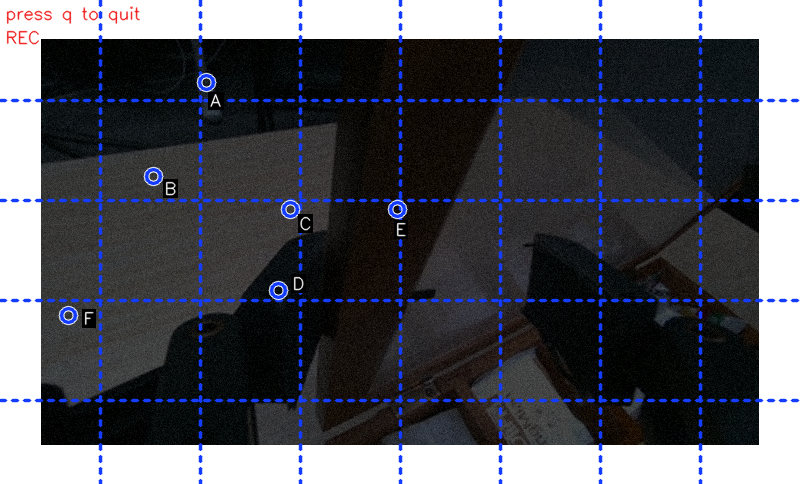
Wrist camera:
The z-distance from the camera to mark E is 6.0 centimetres.
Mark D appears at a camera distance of 7.1 centimetres.
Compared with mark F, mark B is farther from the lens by 9.7 centimetres.
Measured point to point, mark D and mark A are 183.5 centimetres apart.
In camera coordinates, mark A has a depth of 156.4 centimetres.
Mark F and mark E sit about 26.0 centimetres from each other.
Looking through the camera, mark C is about 31.4 centimetres away.
